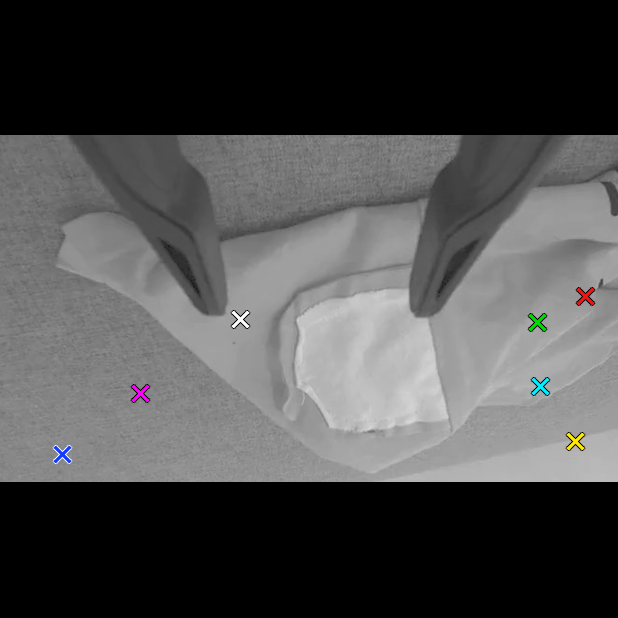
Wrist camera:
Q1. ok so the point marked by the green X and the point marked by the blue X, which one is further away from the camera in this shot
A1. the point marked by the blue X

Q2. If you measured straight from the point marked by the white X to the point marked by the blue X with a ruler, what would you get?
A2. approximately 17.8cm

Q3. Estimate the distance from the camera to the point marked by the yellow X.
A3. approximately 62.0cm

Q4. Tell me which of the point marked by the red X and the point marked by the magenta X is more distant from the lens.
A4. the point marked by the magenta X

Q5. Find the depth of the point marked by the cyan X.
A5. approximately 25.8cm

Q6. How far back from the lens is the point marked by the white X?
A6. approximately 18.1cm

